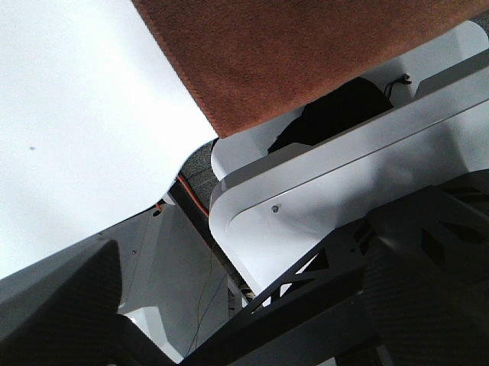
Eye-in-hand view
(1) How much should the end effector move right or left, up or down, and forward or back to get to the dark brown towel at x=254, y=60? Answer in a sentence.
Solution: Along the gripper's own axes, the dark brown towel at x=254, y=60 is offset from the fingertips by 8 mm right, 53 mm up and 120 mm forward.
